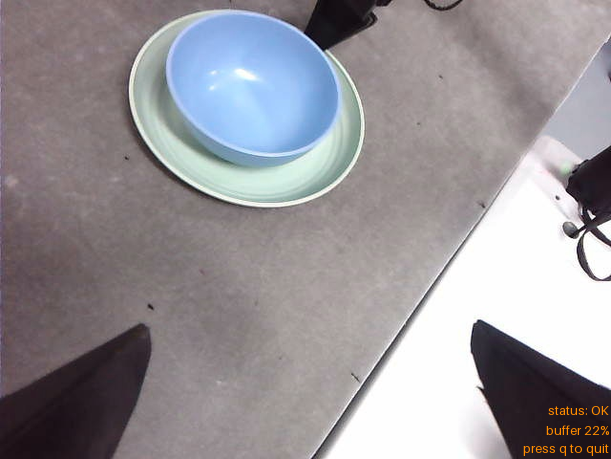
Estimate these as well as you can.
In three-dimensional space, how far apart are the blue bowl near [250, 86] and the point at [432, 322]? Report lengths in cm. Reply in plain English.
Around 26.4 cm, point to point.

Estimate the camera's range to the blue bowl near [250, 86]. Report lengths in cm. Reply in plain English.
About 39.9 cm from the camera.

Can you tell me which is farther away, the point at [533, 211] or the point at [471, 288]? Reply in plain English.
Farther: the point at [533, 211]

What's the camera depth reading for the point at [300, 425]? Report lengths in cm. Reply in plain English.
About 30.2 cm from the camera.

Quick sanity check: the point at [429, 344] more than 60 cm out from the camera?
No

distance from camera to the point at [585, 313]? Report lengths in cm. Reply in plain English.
About 41.4 cm.

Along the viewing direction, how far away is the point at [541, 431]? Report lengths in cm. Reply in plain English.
Somewhere near 9.0 cm.

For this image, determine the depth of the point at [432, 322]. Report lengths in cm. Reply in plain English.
Somewhere near 36.3 cm.

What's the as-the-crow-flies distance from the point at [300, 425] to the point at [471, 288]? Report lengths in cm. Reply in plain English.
Around 19.2 cm.

